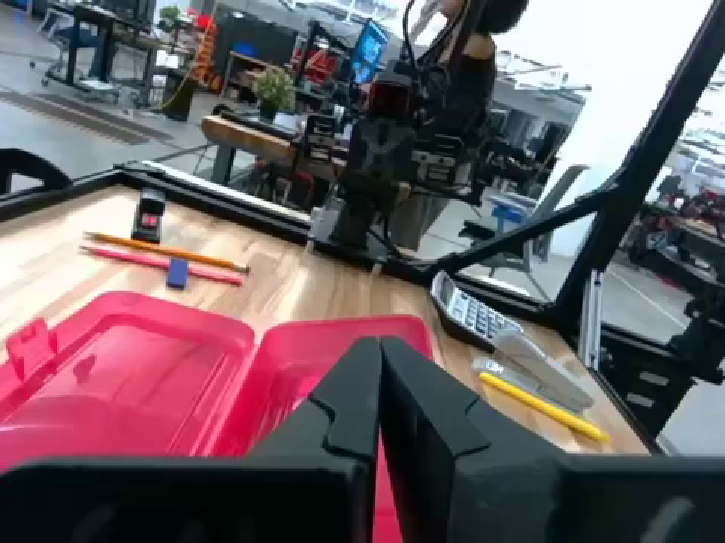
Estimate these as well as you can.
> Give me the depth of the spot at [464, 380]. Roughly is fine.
53 centimetres
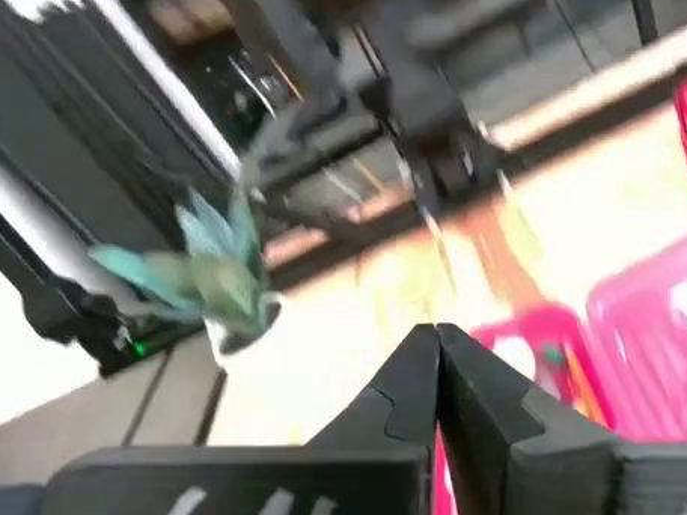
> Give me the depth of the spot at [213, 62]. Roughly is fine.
350 centimetres
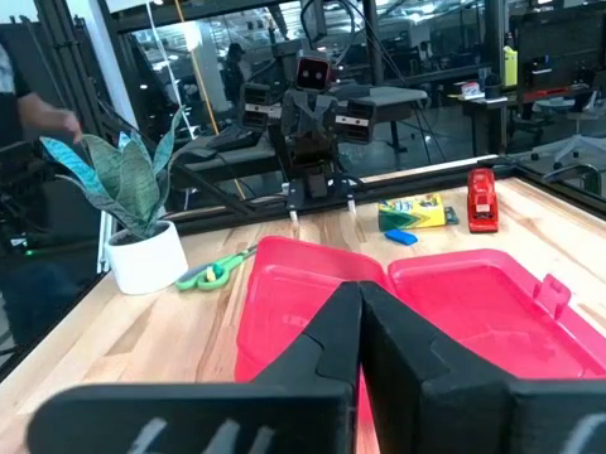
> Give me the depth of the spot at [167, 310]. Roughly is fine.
52 centimetres
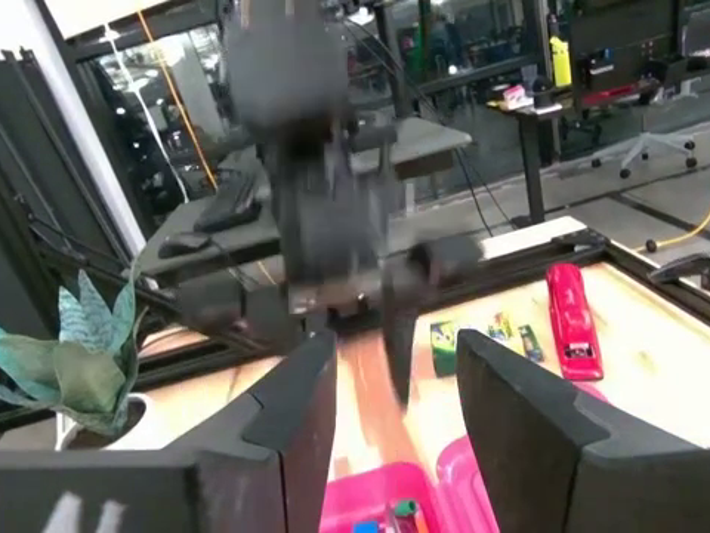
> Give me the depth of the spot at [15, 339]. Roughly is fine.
38 centimetres
